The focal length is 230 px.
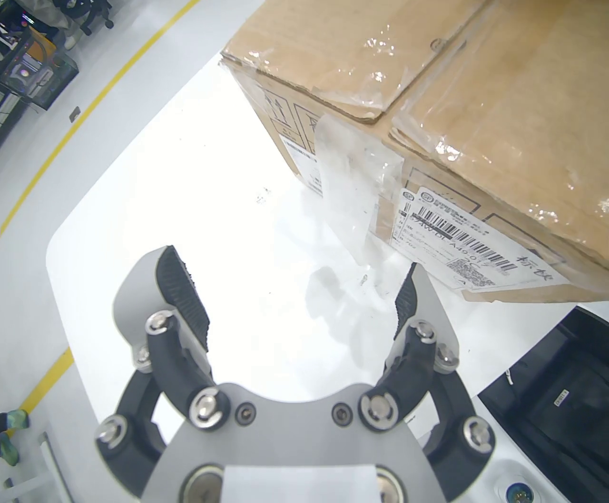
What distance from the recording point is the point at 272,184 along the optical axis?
301mm

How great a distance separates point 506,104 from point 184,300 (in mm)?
166

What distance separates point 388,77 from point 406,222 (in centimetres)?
9.1

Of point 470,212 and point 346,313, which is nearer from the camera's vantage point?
point 470,212

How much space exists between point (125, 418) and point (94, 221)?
1.508 ft

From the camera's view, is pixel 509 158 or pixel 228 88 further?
pixel 228 88

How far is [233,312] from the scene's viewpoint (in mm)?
282

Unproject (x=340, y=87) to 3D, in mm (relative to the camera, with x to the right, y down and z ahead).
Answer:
(23, -88, 117)

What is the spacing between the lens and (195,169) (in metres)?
0.342

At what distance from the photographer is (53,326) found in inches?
49.20

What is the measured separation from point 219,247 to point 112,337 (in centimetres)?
22.2

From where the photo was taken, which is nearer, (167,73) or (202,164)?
(202,164)

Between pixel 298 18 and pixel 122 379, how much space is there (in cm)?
44.9

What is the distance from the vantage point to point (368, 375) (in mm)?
230

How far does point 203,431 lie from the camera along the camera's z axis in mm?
53

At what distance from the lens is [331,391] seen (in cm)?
23.6

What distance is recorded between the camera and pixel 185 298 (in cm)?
10.4

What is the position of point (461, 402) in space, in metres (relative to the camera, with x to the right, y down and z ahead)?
(0.055, 0.049, 0.071)

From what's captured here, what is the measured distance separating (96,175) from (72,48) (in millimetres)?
1863

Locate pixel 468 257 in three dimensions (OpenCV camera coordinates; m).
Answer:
(0.109, 0.002, 0.141)

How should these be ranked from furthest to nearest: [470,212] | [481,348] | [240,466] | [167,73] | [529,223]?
1. [167,73]
2. [481,348]
3. [470,212]
4. [529,223]
5. [240,466]

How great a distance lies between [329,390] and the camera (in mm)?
237

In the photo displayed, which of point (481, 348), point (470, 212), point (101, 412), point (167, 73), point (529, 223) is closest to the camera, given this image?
point (529, 223)
